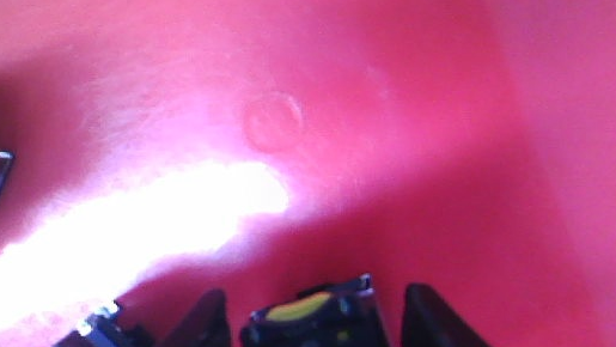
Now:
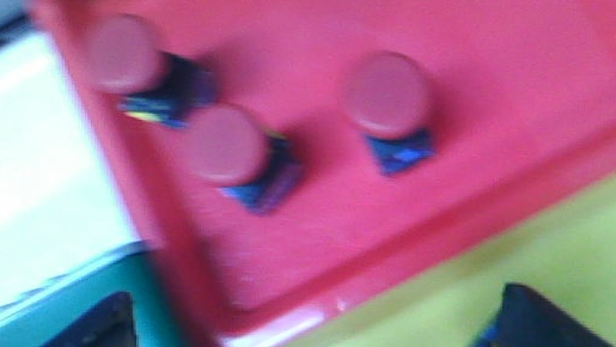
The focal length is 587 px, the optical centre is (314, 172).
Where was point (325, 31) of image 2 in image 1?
[260, 50]
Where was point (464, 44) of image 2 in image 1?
[556, 127]
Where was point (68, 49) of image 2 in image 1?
out of view
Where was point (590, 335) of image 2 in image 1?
on the gripper
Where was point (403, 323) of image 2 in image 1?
out of view
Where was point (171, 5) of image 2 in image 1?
out of view
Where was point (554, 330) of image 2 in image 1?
on the gripper
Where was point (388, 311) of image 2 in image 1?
out of view
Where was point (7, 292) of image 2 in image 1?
out of view
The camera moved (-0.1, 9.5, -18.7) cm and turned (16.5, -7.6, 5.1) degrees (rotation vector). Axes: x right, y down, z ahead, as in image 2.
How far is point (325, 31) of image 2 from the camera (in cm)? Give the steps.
In image 1: (260, 50)
Lens distortion: small
Without the rotation = (260, 50) rotated by (-16.5, 7.6, -5.1) degrees = (336, 223)
Parallax in y = 223 − 31 = 192 px
Pixels from centre = 223 − 172 = 51 px
Depth = (focal length × move down − pixels from centre × move ahead) / parallax = (587 × 9.5 − 51 × (-18.7)) / 192 = (5576.5 − (-953.7)) / 192 = 6530.2 / 192 = 34.0 cm
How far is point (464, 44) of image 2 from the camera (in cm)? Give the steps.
In image 1: (556, 127)
Lens distortion: small
Without the rotation = (556, 127) rotated by (-16.5, 7.6, -5.1) degrees = (660, 274)
Parallax in y = 274 − 44 = 230 px
Pixels from centre = 274 − 172 = 102 px
Depth = (focal length × move down − pixels from centre × move ahead) / parallax = (587 × 9.5 − 102 × (-18.7)) / 230 = (5576.5 − (-1907.4)) / 230 = 7483.9 / 230 = 32.5 cm
